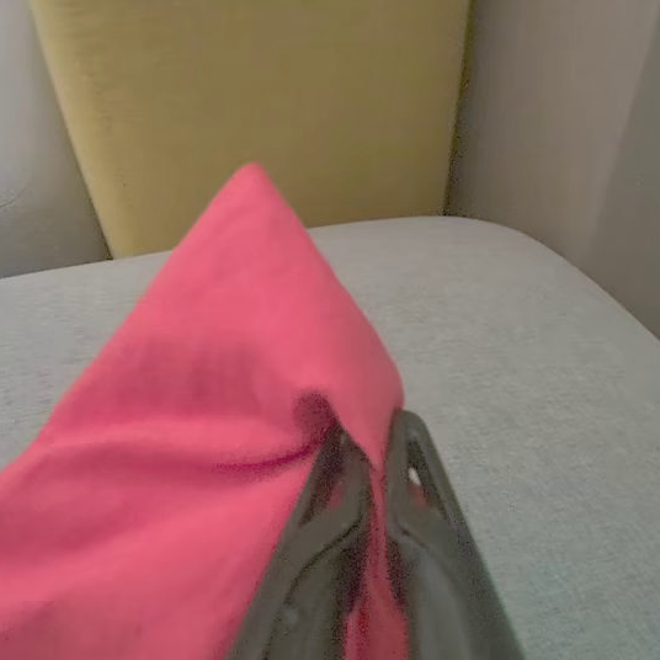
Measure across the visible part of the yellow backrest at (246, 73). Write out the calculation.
Real size ≈ 30.3 cm
Endpoints: (51, 73), (459, 73)
Apparent size = 459 - 51 = 408 px
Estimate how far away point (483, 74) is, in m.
0.490
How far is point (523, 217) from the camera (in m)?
0.502
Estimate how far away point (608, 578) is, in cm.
22.1
